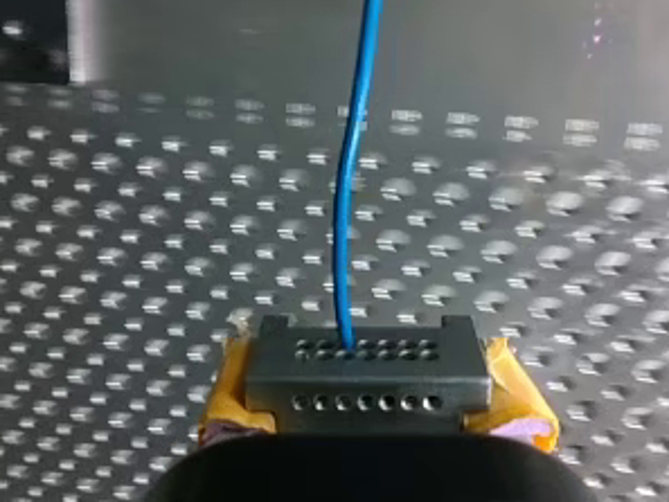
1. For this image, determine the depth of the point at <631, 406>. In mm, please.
253 mm.
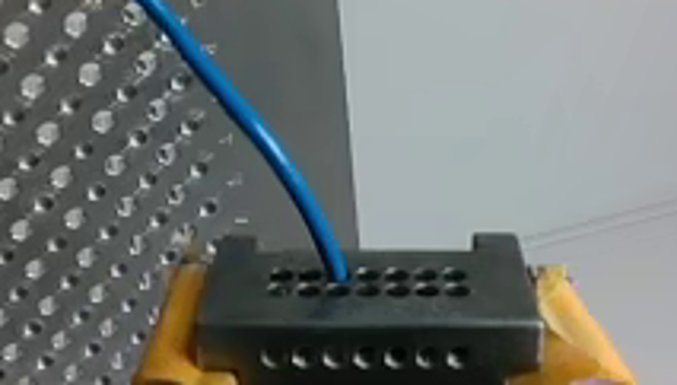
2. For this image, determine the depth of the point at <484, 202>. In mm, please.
1335 mm.
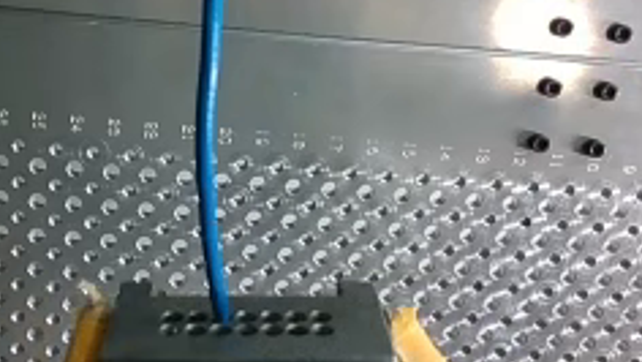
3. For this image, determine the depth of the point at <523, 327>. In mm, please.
487 mm.
